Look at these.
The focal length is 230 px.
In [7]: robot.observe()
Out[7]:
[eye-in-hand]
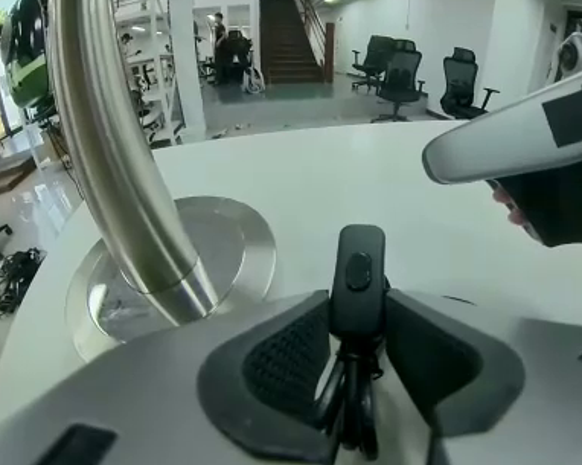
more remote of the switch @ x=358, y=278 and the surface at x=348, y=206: The surface at x=348, y=206
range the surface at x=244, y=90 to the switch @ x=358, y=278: 387.4 cm
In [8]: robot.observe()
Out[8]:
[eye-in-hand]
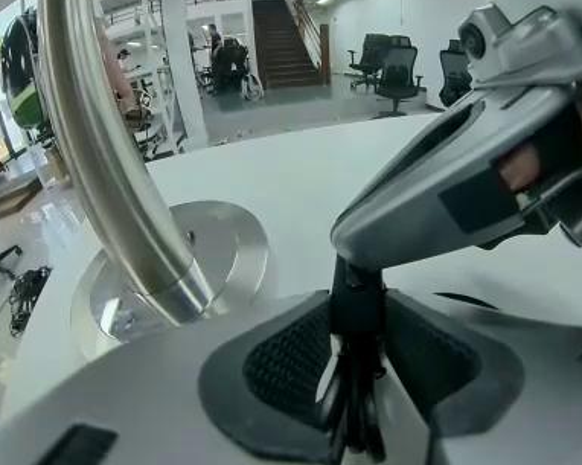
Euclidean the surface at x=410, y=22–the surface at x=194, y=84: 338.6 cm
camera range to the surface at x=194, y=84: 233.1 cm
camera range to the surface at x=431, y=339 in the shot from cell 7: 7.3 cm
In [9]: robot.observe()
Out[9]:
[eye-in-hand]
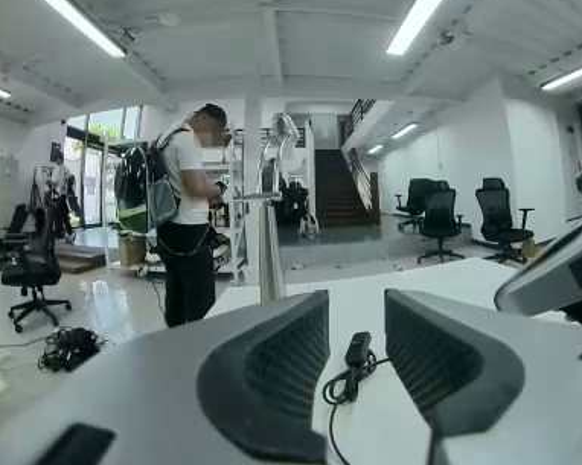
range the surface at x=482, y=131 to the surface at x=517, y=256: 197.1 cm
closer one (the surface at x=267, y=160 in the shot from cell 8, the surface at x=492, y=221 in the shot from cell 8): The surface at x=492, y=221 in the shot from cell 8
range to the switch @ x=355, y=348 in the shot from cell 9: 30.0 cm
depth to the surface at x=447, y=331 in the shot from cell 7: 6.6 cm
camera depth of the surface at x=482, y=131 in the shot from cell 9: 245.2 cm
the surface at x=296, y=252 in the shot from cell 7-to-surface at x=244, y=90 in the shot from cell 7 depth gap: 301.6 cm
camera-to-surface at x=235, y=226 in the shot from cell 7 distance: 17.0 cm
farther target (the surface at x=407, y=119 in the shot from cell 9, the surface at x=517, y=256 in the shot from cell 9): The surface at x=407, y=119 in the shot from cell 9
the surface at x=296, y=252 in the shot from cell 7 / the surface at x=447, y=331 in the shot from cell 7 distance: 13.2 cm
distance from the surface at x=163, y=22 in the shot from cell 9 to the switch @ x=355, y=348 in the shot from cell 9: 254.0 cm
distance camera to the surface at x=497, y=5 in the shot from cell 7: 110.7 cm
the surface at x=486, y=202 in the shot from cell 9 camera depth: 211.2 cm
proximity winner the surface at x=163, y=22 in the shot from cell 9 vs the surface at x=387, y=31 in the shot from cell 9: The surface at x=163, y=22 in the shot from cell 9
